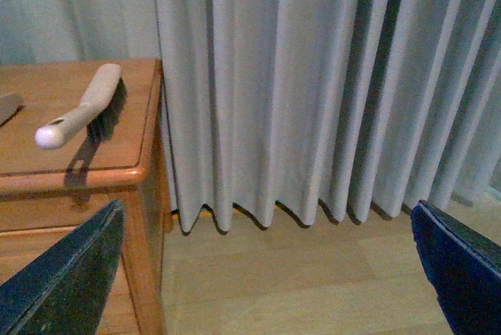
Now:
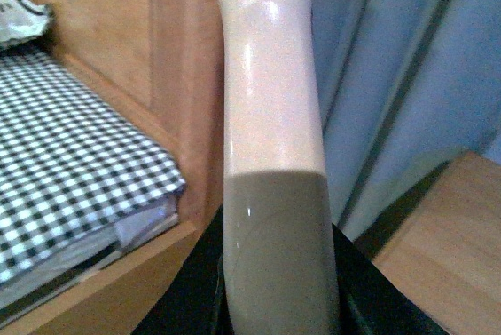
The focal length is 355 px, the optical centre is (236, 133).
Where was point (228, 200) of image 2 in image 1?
moved
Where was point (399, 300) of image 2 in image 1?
on the gripper
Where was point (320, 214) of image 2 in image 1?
on the gripper
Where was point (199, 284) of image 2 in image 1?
on the gripper
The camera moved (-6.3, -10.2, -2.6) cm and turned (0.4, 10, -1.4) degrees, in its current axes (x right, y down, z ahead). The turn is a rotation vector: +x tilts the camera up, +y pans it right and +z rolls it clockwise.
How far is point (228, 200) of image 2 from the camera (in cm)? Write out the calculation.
Same point in image 1: it moved, so can't triangulate
Estimated depth ≈ 7.7 cm
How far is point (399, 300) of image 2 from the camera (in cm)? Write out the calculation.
Same point in image 1: it moves with the camera, so can't triangulate
Estimated depth ≈ 6.4 cm
